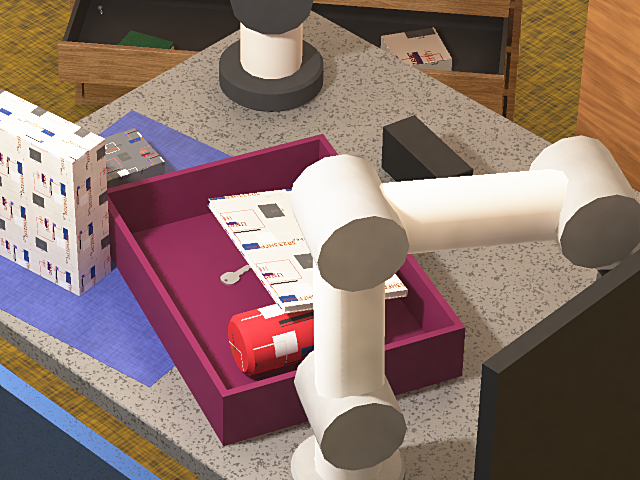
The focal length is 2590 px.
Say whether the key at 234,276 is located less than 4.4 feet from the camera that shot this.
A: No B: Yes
A
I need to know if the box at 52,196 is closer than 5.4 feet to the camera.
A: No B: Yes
A
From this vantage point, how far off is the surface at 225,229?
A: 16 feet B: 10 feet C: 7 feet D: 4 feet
B
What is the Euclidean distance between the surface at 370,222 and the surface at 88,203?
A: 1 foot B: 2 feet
B
